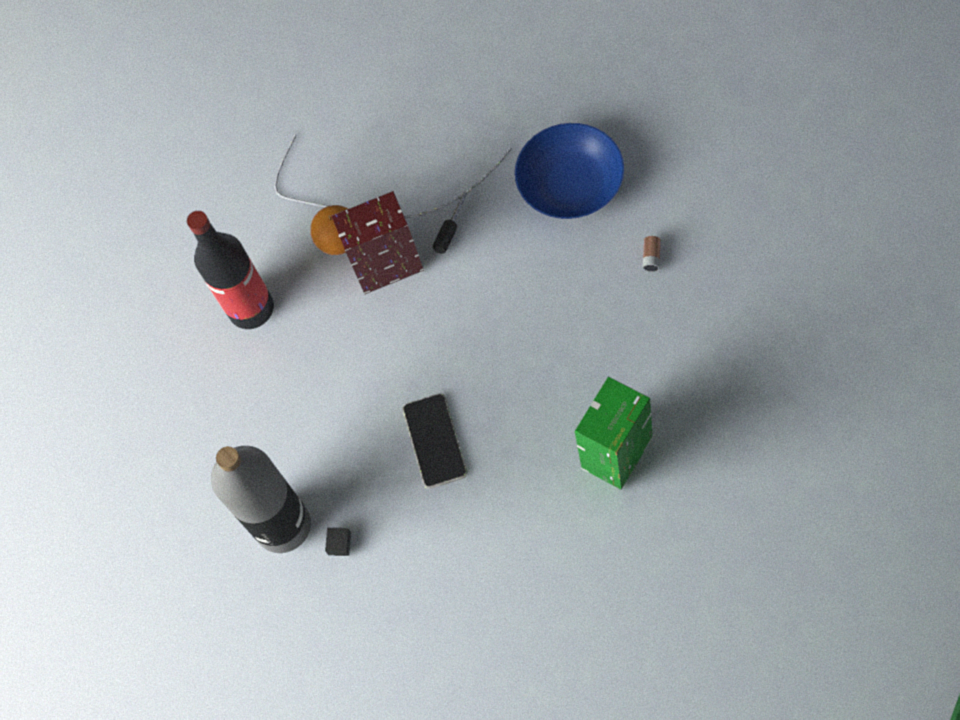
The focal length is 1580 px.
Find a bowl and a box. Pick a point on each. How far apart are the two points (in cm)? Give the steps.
Bowl: at (569, 170), depth ≈ 253.3 cm
Box: at (614, 432), depth ≈ 218.4 cm
Offset across the image ≈ 40.6 cm
Depth offset = 253.3 - 218.4 = 34.9 cm
Distance = √(offset across the image² + depth offset²) = √(40.6² + 34.9²) = 53.5 cm
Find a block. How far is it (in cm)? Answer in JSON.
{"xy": [338, 541], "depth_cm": 231.9}
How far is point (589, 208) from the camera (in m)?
2.490
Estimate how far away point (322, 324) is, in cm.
248.5
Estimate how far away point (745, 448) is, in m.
2.324
